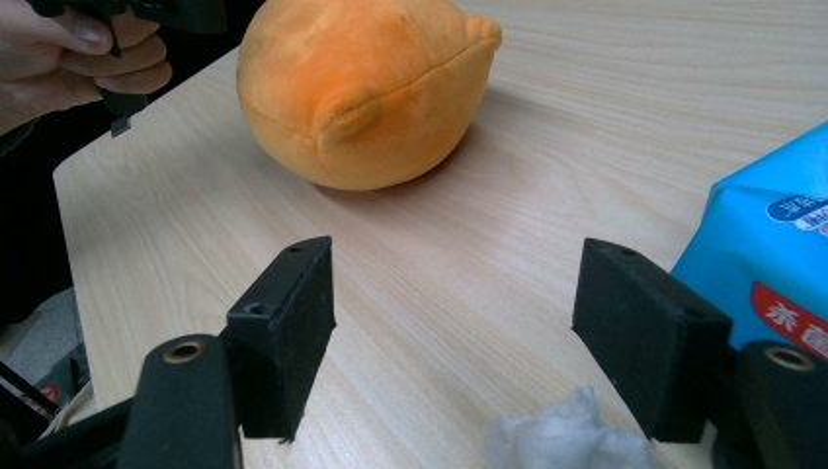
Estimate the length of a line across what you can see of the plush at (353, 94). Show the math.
Physical size ≈ 12.4 cm
Edges: (239, 94), (483, 94)
Size in the image = 483 - 239 = 244 px
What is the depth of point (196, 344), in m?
0.067
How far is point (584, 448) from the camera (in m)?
0.101
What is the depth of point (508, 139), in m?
0.248
